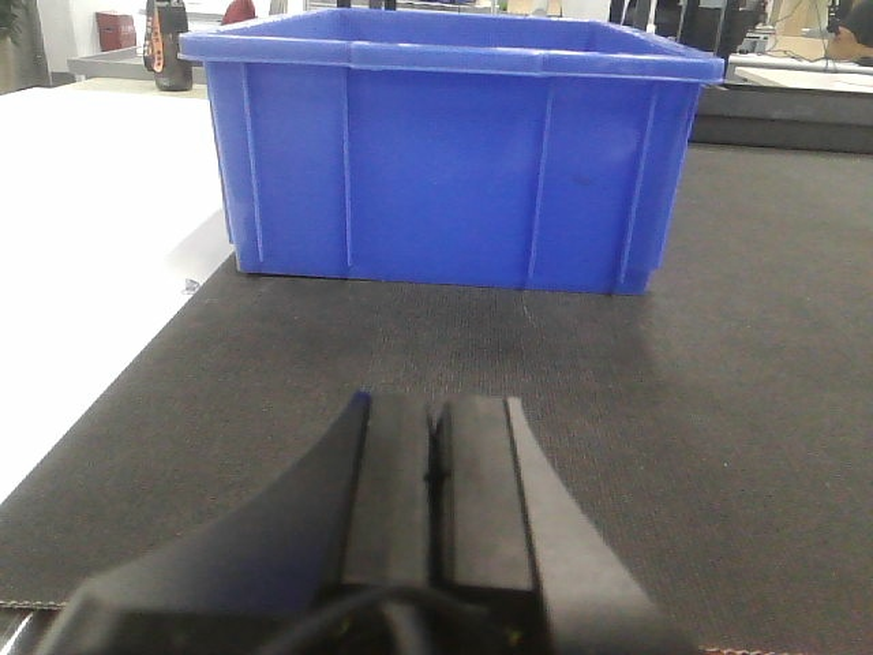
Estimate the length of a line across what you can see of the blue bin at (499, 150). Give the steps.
Physical span ≈ 32.6 cm
Edges: (215, 135), (683, 161)
Span in the image = √((683 - 215)² + (161 - 135)²) = 469 px
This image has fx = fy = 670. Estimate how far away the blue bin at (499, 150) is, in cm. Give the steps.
Distance from the camera = focal length · physical span / span in the image = 670 · 32.6 / 469 = 46.6 cm
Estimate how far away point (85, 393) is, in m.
0.389
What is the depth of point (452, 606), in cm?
7.3
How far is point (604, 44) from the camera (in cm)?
71.0
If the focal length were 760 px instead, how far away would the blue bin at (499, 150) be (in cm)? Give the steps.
Distance from the camera = focal length · physical span / span in the image = 760 · 32.6 / 469 = 52.8 cm
